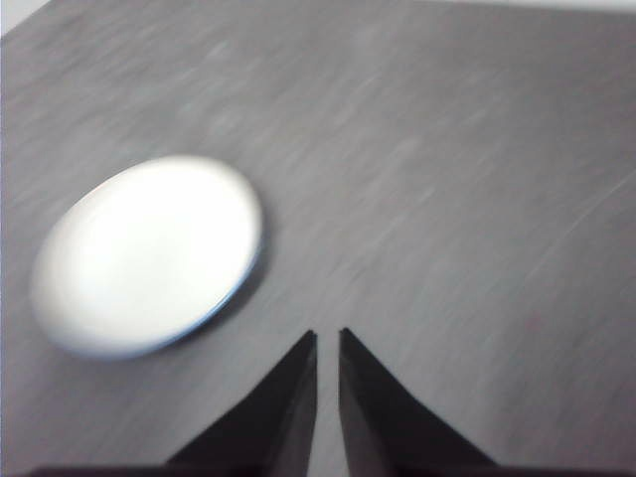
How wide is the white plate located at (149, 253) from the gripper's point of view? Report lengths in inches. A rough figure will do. Roughly 10 inches.
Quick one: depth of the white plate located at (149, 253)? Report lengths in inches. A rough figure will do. 18 inches or so.
